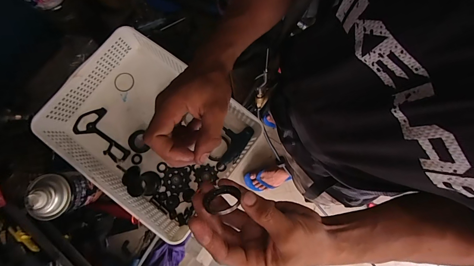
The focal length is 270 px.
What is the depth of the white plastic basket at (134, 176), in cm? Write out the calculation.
Endpoints: (80, 66), (229, 176)
True size: about 34.5 cm
Size in pixels = sqrt((229 - 80)^2 + (176 - 66)^2) = 185 px
Depth = focal length * true size / size in pixels = 270 * 34.5 / 185 = 50.4 cm
